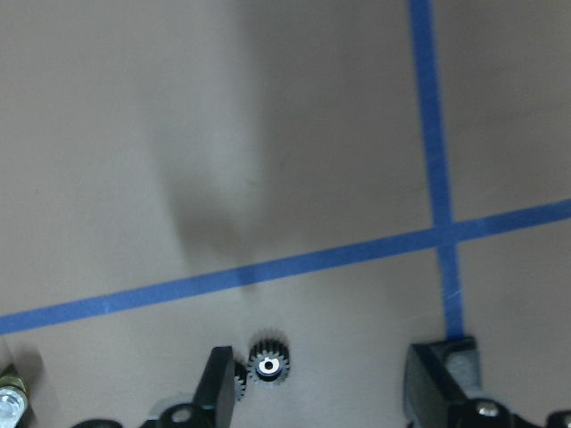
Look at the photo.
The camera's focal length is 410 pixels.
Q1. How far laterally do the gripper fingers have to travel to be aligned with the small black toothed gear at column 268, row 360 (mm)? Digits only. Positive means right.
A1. -22

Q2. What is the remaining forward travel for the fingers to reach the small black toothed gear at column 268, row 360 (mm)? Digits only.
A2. 49

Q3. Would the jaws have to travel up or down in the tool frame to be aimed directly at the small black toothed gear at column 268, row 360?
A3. down

